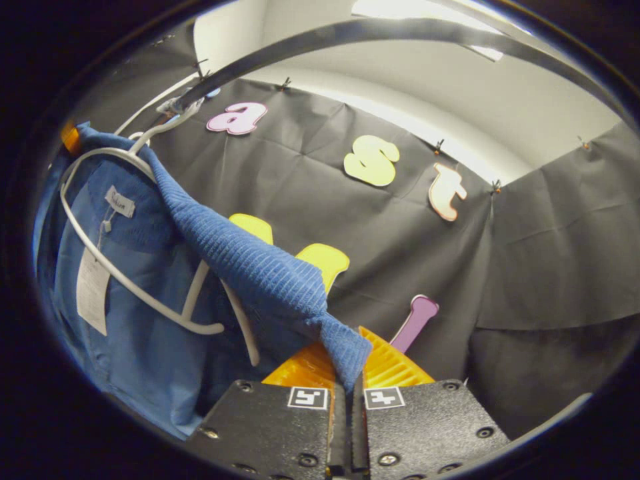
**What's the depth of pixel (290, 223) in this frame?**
2.0 feet.

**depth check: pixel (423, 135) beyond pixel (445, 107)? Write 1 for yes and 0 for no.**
0

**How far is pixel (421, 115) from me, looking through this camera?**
5.2 feet.

